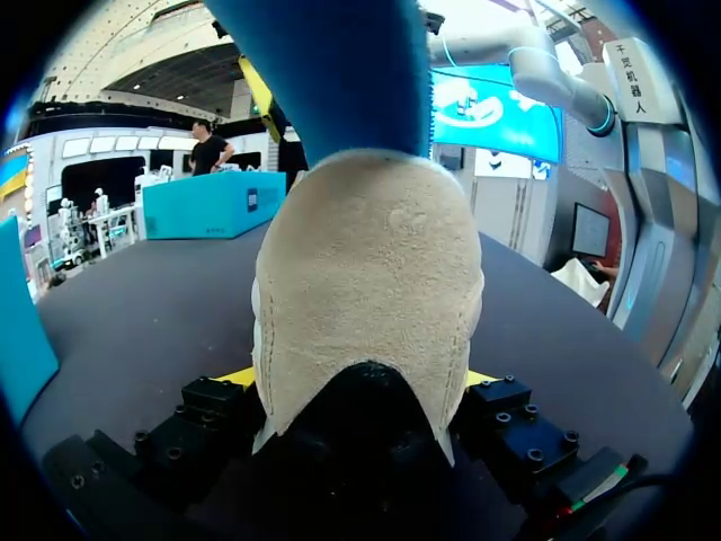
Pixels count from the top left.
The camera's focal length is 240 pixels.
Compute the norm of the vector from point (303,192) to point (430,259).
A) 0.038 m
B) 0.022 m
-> A
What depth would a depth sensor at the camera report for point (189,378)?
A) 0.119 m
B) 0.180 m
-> A
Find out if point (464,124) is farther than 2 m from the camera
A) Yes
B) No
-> B
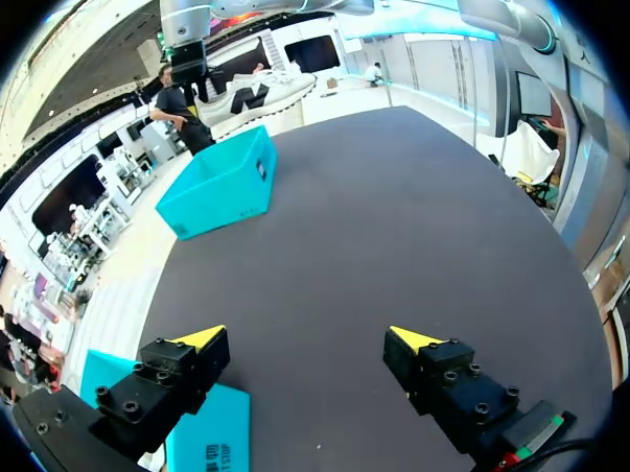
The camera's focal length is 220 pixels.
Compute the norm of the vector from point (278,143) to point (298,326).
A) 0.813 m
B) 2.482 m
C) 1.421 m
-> A
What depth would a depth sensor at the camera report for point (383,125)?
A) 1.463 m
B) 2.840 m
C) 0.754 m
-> C
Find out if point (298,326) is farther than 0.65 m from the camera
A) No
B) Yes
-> A
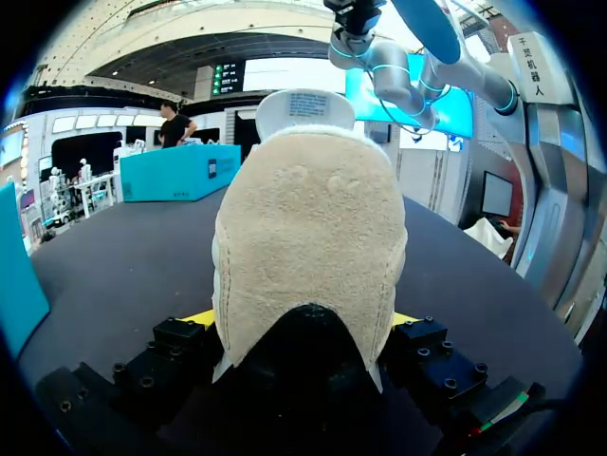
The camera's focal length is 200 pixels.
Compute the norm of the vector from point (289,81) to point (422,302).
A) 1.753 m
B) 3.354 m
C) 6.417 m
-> C
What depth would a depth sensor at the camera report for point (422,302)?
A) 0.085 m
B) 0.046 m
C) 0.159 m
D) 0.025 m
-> C
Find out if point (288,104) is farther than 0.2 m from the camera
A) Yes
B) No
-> B
